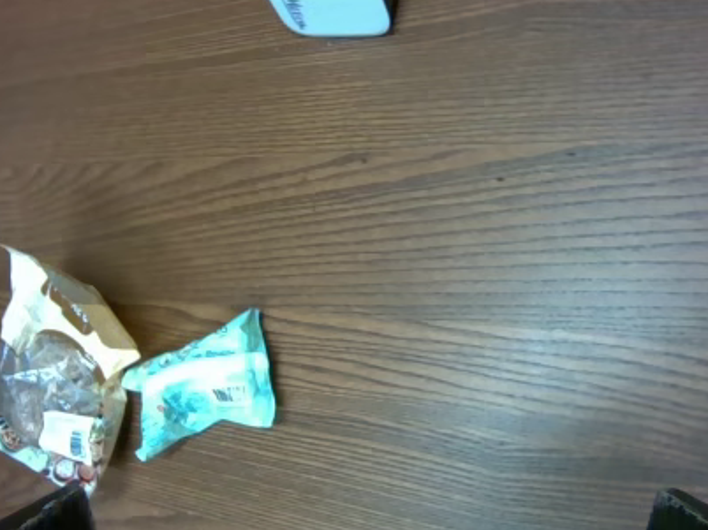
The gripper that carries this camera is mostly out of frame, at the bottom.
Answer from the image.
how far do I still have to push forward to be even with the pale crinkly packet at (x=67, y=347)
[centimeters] Roughly 31.6 centimeters
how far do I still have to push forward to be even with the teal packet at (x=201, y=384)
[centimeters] Roughly 27.7 centimeters
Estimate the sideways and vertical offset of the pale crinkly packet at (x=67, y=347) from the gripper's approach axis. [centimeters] Left by 23.4 centimeters; down by 14.0 centimeters
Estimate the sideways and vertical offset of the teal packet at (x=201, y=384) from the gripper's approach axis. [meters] Left by 0.120 meters; down by 0.148 meters
